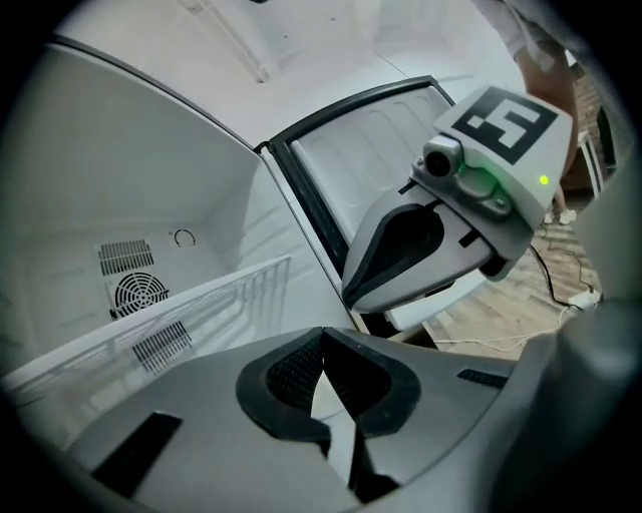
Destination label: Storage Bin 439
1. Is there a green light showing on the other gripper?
Yes, a small green light is glowing on it.
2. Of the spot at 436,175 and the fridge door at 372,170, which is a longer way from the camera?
fridge door at 372,170
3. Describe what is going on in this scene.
A gripper camera looks toward an open white appliance, like a fridge or freezer, with vents on its inside wall. A second grey and white gripper with a black-and-white square marker is in front of the open door. Part of a person and a wood-look floor can be seen on the right.
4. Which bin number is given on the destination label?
The label gives bin 439.
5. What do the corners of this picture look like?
The corners are dark, with the view fading to black around the edges.
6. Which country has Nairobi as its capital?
Kenya
